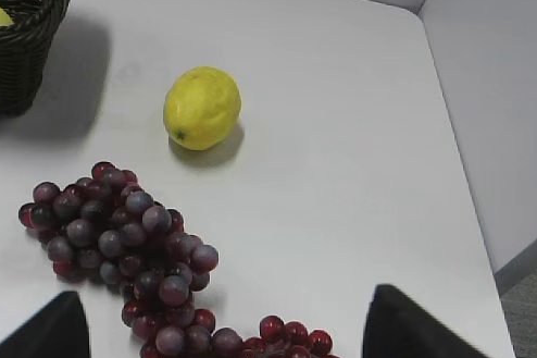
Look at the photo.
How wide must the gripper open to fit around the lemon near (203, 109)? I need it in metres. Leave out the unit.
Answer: 0.059
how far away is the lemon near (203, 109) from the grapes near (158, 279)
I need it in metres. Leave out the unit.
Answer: 0.148
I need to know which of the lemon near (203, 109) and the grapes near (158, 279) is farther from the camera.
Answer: lemon
